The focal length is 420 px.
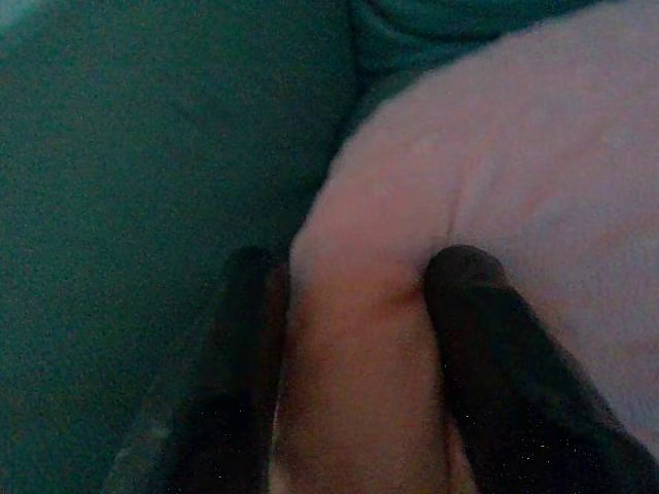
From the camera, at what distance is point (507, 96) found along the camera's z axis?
0.122 metres

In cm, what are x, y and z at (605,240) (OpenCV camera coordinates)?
(5.9, -0.2, 9.0)

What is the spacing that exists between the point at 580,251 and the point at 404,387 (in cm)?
5.0

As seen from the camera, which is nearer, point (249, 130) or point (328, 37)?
point (249, 130)

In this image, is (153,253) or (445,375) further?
(153,253)

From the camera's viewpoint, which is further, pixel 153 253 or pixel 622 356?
pixel 153 253

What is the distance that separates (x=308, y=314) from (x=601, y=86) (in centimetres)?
10.0

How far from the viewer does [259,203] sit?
0.221m

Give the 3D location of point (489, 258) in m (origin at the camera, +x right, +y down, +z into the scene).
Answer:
(0.032, 0.002, 0.084)

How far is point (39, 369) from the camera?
0.132 meters

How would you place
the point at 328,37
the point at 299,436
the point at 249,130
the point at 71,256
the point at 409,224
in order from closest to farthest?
the point at 299,436 < the point at 409,224 < the point at 71,256 < the point at 249,130 < the point at 328,37

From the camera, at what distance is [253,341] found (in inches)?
2.53

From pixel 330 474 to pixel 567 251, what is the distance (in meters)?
0.068

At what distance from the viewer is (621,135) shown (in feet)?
0.333

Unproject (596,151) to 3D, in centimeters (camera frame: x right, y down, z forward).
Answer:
(6.4, -2.3, 10.1)

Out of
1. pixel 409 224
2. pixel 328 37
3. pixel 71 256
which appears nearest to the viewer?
pixel 409 224

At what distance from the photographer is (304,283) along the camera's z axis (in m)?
0.096

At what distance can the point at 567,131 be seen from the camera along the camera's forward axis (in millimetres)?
107

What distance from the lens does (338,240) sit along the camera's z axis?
10.1 cm

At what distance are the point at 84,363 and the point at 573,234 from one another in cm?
15.0

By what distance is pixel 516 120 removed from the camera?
114 mm

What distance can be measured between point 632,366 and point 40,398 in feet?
0.518

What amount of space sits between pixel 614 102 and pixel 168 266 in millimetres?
157
